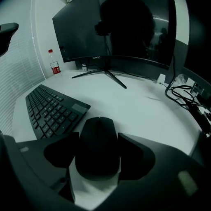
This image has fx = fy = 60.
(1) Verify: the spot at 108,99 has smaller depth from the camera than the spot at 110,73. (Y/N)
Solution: Y.
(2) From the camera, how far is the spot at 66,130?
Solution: Maybe 10.1 centimeters.
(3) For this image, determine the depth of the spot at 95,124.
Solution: The camera is 11.7 centimeters from the spot at 95,124.
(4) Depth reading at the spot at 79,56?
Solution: It's about 27.7 centimeters away.
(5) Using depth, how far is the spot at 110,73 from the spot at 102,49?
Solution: About 11.9 centimeters apart.
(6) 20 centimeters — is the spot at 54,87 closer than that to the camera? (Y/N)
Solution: N.
